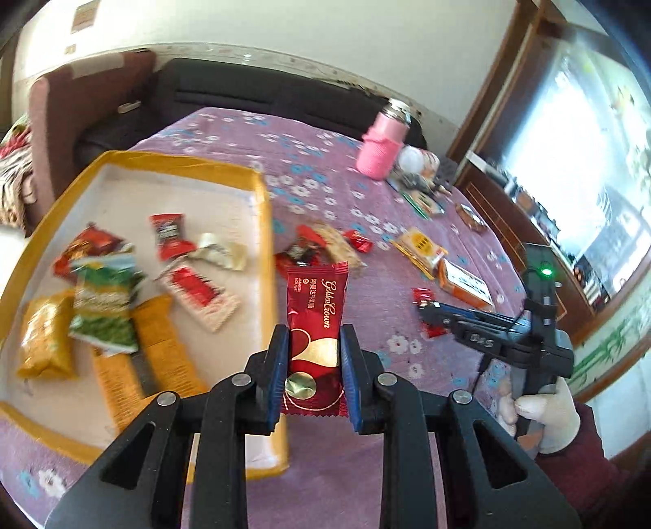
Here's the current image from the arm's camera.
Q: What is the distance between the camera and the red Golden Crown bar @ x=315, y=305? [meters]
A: 0.126
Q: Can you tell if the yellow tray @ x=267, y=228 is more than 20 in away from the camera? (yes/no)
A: no
